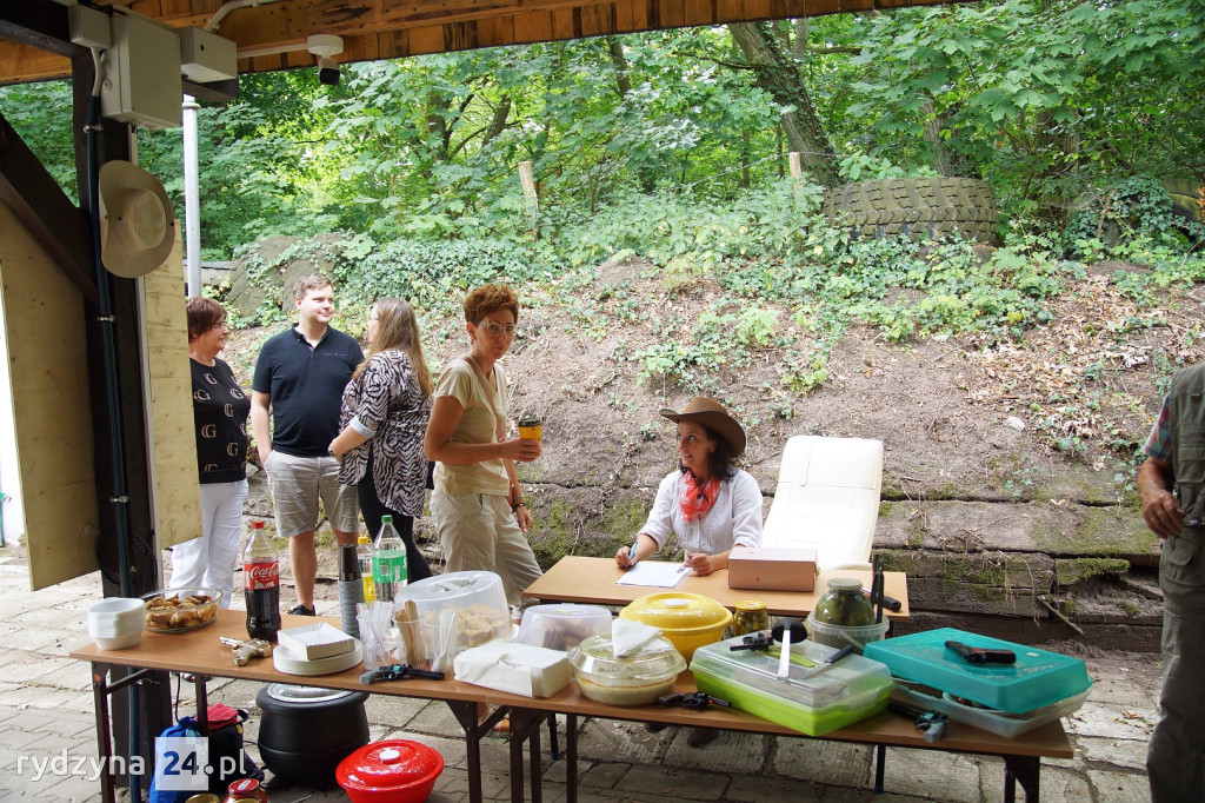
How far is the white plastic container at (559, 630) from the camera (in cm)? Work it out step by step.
Opposite edges: (520, 624), (611, 630)
True span ~ 25.7 cm
Span in pixels = sqrt((611 - 520)**2 + (630 - 624)**2) = 91 px
Focal length ~ 850 px
Distance from the camera = focal length * true span / span in pixels = 850 * 25.7 / 91 = 240.1 cm
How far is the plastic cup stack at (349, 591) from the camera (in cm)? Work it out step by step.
Opposite edges: (347, 544), (353, 637)
True span ~ 29.0 cm
Span in pixels = sqrt((353 - 347)**2 + (637 - 544)**2) = 93 px
Distance from the camera = focal length * true span / span in pixels = 850 * 29.0 / 93 = 265.1 cm
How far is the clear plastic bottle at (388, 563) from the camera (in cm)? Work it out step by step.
Opposite edges: (387, 515), (391, 602)
True span ~ 26.7 cm
Span in pixels = sqrt((391 - 387)**2 + (602 - 515)**2) = 87 px
Distance from the camera = focal length * true span / span in pixels = 850 * 26.7 / 87 = 260.9 cm
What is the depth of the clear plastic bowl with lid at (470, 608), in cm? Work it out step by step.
Opposite edges: (397, 601), (497, 574)
True span ~ 30.1 cm
Span in pixels = sqrt((497 - 397)**2 + (601 - 574)**2) = 104 px
Distance from the camera = focal length * true span / span in pixels = 850 * 30.1 / 104 = 246.0 cm
